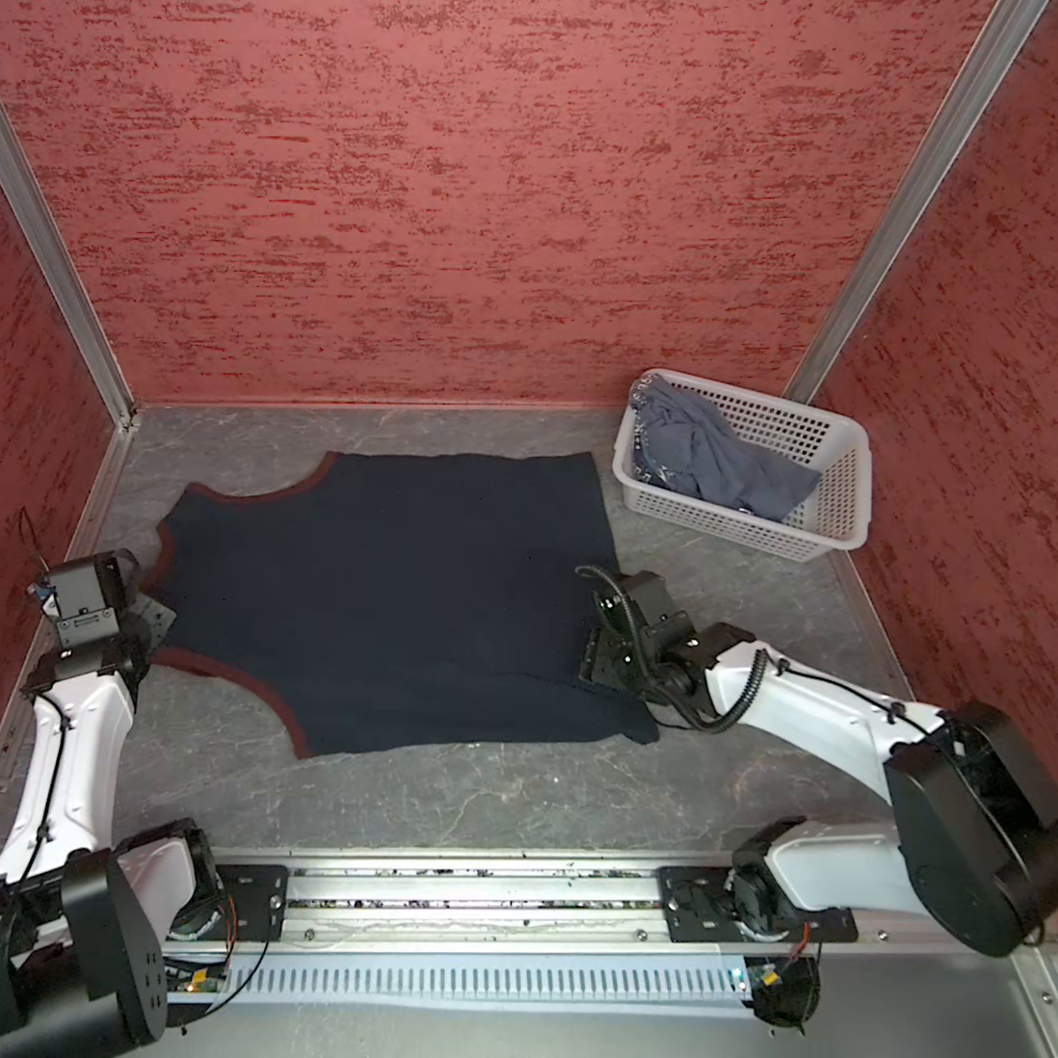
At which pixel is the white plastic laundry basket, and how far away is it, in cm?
(746, 466), 109.3 cm
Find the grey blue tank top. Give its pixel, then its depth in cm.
(680, 441), 103.7 cm
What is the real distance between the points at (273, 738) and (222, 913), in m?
0.191
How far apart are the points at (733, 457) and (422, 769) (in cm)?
66.3
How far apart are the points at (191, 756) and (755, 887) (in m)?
0.632
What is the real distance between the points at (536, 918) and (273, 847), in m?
0.300
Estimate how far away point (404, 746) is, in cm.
87.1
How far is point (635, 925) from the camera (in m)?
0.746
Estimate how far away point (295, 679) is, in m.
0.885
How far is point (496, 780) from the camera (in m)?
0.843
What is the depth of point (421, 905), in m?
0.767
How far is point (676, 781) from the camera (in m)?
0.847
